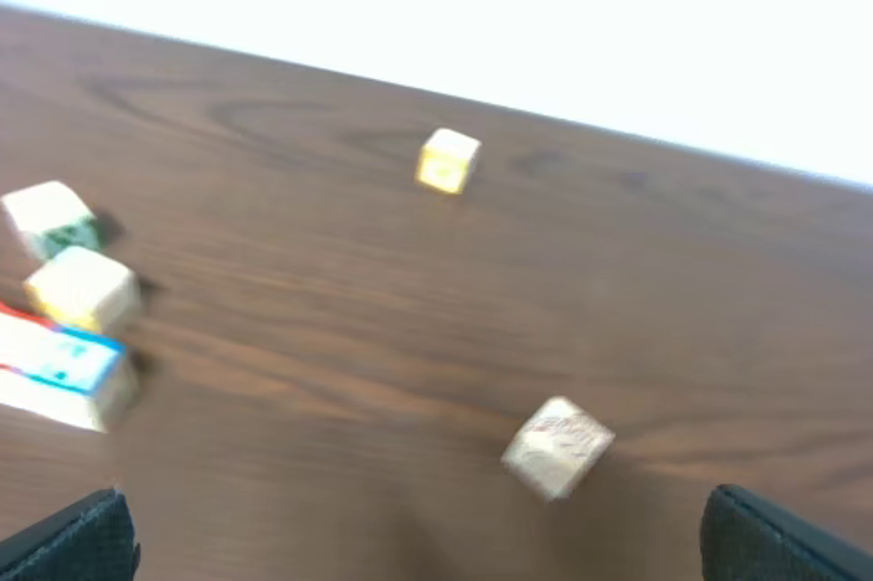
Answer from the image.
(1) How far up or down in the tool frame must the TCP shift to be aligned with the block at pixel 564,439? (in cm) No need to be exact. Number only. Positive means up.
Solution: -9
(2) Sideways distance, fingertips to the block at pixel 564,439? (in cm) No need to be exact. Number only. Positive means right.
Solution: +7
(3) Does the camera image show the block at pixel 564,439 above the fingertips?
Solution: yes
